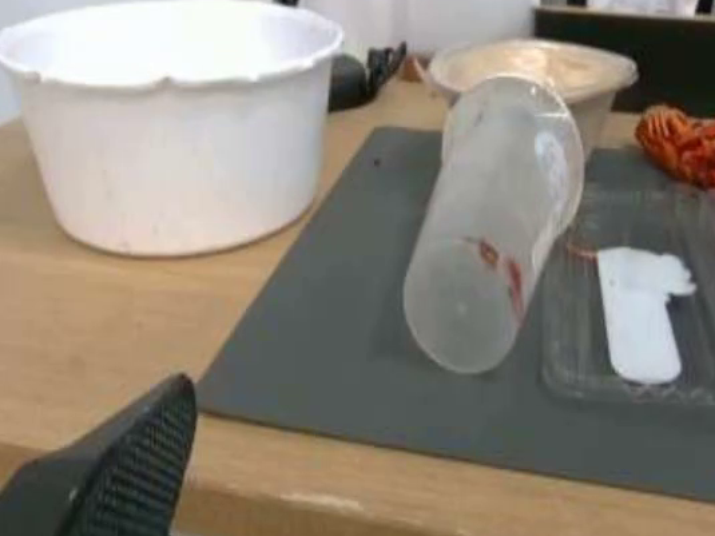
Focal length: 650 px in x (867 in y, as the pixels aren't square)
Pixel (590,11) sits 0.683 m from the camera.
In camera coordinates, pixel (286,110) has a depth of 0.418 m.
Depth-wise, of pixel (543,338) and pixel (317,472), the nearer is pixel (317,472).
